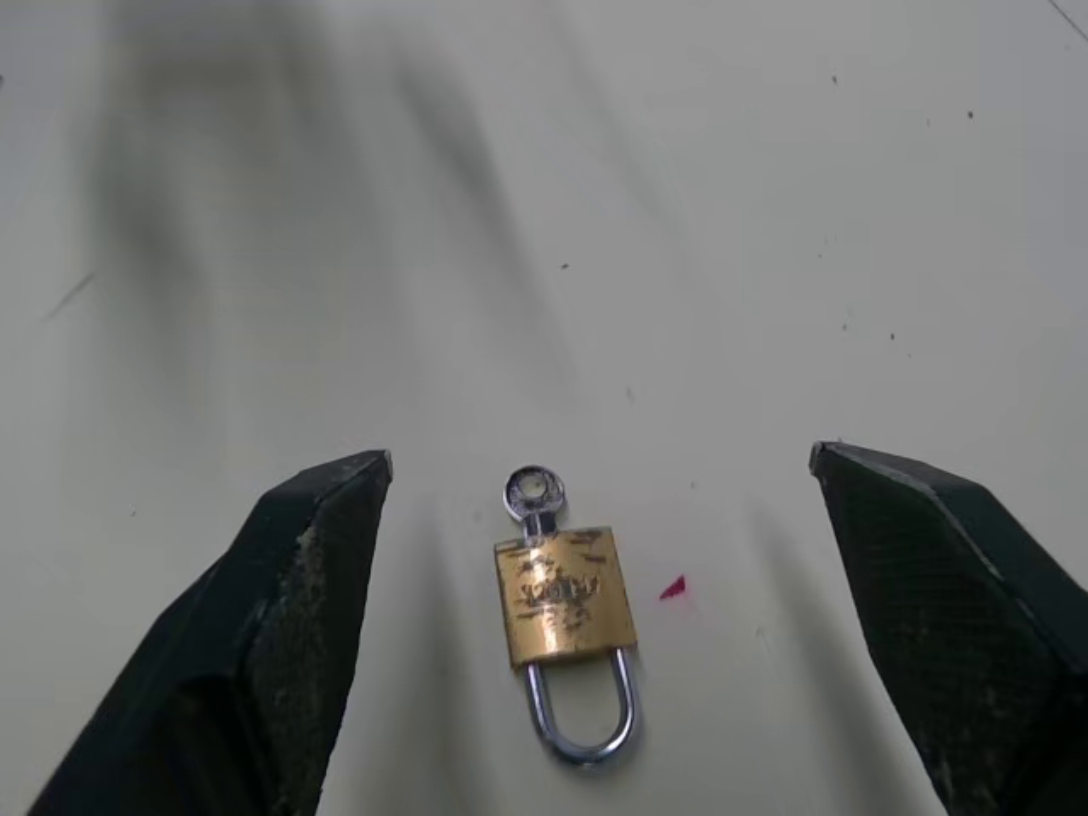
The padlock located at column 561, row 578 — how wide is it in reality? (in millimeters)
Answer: ~24 mm
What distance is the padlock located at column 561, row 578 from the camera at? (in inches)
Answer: ~5.1 in
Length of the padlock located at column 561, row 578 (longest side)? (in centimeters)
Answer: ~5.8 cm
